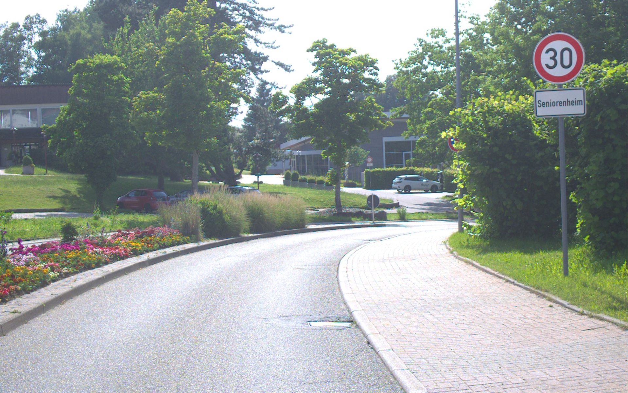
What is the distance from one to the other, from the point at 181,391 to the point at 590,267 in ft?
27.9

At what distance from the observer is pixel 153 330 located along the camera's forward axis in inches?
464

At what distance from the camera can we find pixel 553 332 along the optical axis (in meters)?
10.3

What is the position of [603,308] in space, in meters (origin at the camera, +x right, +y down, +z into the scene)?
(2.98, 1.18, 11.45)

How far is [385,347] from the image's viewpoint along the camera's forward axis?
10.1 meters

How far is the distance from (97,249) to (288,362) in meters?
10.9

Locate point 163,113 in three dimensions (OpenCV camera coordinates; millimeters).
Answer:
(-6097, -3208, 46032)

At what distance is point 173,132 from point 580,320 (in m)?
35.6

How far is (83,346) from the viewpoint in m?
10.6

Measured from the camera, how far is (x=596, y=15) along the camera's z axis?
26804mm

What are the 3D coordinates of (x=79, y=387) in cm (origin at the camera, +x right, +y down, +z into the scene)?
(-177, 147, 850)

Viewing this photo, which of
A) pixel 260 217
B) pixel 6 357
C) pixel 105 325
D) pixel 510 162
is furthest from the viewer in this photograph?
pixel 260 217

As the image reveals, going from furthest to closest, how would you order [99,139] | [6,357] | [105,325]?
[99,139]
[105,325]
[6,357]

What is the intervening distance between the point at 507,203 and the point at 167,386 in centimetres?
1464

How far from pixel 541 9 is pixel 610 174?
13568 mm

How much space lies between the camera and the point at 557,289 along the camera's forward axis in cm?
1304

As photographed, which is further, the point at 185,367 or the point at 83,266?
the point at 83,266

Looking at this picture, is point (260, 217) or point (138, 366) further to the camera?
point (260, 217)

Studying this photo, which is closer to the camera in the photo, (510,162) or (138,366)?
(138,366)

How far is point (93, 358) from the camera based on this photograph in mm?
9865

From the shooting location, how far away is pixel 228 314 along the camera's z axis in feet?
42.8

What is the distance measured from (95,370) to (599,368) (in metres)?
4.04

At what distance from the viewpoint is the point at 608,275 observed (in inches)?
546
